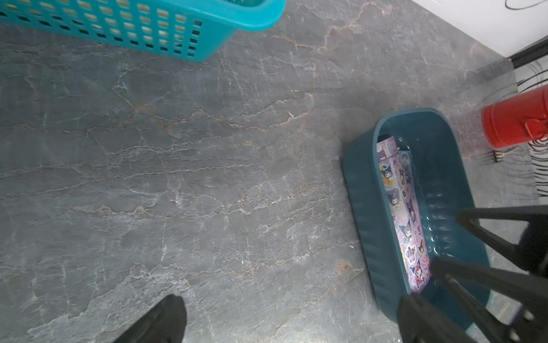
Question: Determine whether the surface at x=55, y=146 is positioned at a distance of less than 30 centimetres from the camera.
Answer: yep

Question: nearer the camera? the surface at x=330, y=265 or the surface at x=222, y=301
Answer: surface at x=222, y=301

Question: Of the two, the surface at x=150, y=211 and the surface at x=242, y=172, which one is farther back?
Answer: surface at x=242, y=172

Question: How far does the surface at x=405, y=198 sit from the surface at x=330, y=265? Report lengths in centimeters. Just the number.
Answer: 16.2

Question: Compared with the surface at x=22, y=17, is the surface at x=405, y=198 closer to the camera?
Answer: nope

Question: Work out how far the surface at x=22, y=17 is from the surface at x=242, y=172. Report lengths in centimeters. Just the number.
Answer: 18.6

